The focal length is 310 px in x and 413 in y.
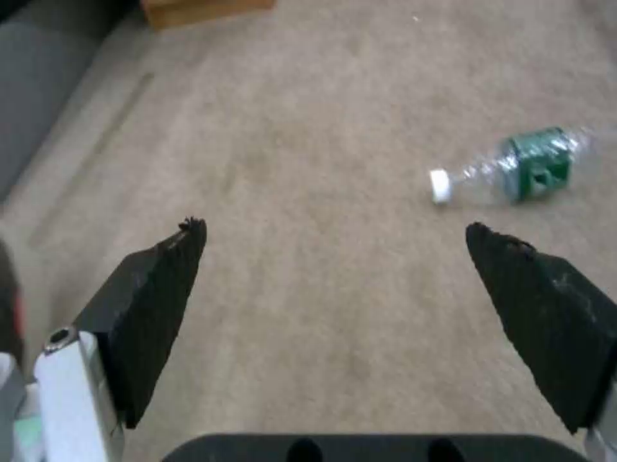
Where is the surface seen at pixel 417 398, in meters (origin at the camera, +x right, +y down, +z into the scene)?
(0.104, 0.121, 0.302)

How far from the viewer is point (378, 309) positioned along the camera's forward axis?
0.357m

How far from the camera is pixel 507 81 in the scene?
0.507 metres

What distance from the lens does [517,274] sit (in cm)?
9.3

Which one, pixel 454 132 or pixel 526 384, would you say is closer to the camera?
pixel 526 384

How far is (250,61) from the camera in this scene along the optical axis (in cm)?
73.2

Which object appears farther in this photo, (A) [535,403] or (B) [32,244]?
(B) [32,244]

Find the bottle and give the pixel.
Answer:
(520, 169)

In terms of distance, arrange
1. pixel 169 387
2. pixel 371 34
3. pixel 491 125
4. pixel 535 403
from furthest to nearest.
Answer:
pixel 371 34, pixel 491 125, pixel 169 387, pixel 535 403

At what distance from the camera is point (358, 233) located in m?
0.416

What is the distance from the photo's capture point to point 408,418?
0.294m

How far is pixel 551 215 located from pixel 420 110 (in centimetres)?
22.8

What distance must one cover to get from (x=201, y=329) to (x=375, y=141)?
33.3cm

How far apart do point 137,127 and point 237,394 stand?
558 millimetres

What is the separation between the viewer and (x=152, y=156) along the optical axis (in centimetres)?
61.9

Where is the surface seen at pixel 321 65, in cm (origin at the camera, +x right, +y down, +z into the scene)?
(2.4, -26.8, 65.8)

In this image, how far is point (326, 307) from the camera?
14.66 inches

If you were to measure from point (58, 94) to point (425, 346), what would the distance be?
984 millimetres
